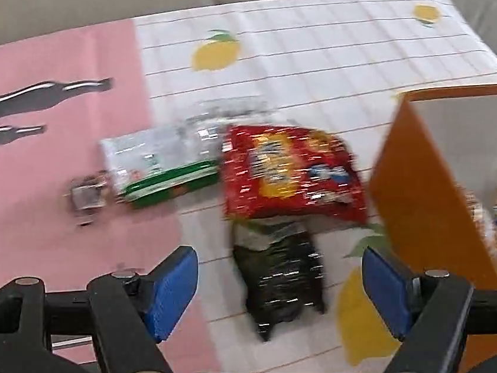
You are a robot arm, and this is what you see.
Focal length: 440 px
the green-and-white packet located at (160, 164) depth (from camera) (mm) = 376
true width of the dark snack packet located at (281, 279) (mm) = 61
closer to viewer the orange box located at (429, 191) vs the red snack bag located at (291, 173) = orange box
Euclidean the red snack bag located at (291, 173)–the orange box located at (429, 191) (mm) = 119
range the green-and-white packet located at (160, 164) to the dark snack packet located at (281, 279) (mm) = 149
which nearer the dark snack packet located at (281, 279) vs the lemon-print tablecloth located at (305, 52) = dark snack packet
